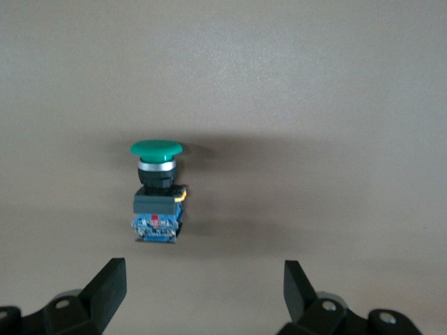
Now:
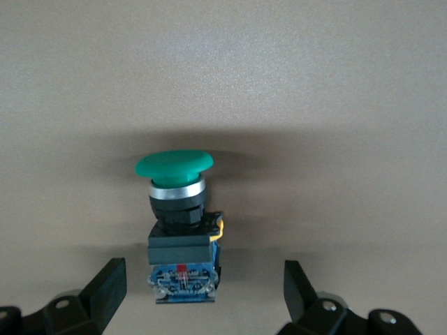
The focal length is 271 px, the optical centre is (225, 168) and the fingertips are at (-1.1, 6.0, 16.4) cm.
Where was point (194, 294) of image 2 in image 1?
[161, 237]
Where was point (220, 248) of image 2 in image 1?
[183, 211]
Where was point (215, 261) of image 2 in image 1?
[178, 217]
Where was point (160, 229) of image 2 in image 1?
[143, 191]
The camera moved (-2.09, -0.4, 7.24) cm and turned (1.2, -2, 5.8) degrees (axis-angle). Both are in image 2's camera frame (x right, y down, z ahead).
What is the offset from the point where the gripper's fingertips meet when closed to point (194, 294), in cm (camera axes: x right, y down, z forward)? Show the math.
In image 1: (161, 237)
Lens distortion: small
Without the rotation = (161, 237) rotated by (-1.2, 2, -5.8) degrees = (178, 248)
Disparity in y = 248 − 294 = -46 px
Pixels from centre = 248 − 168 = 80 px
Depth = (focal length × move down − pixels from centre × move ahead) ÷ disparity = (271 × (-0.4) − 80 × 7.24) ÷ (-46) = (-108.4 − 579.2) ÷ (-46) = -687.6 ÷ (-46) = 14.9 cm
Right of the camera = (x − centre x) × depth ÷ focal length = (194 − 225) × 14.9 ÷ 271 = -1.7 cm
Down from the camera = (y − centre y) × depth ÷ focal length = (294 − 168) × 14.9 ÷ 271 = 6.9 cm
Offset = (right, down, depth) − fingertips = (-1.7, 6.9, 14.9) − (-1.1, 6.0, 16.4) = (-0.6, 0.9, -1.5) cm
Is that point where the fingertips would close? yes
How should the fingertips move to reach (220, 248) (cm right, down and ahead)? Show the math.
In image 1: (183, 211)
Lens distortion: small
Without the rotation = (183, 211) rotated by (-1.2, 2, -5.8) degrees = (197, 220)
Disparity in y = 220 − 248 = -28 px
Pixels from centre = 220 − 168 = 52 px
Depth = (focal length × move down − pixels from centre × move ahead) ÷ disparity = (271 × (-0.4) − 52 × 7.24) ÷ (-28) = (-108.4 − 376.48) ÷ (-28) = -484.88 ÷ (-28) = 17.3 cm
Right of the camera = (x − centre x) × depth ÷ focal length = (220 − 225) × 17.3 ÷ 271 = -0.3 cm
Down from the camera = (y − centre y) × depth ÷ focal length = (248 − 168) × 17.3 ÷ 271 = 5.1 cm
Offset = (right, down, depth) − fingertips = (-0.3, 5.1, 17.3) − (-1.1, 6.0, 16.4) = (0.8, -0.9, 0.9) cm
Is that point where the fingertips would close? maybe
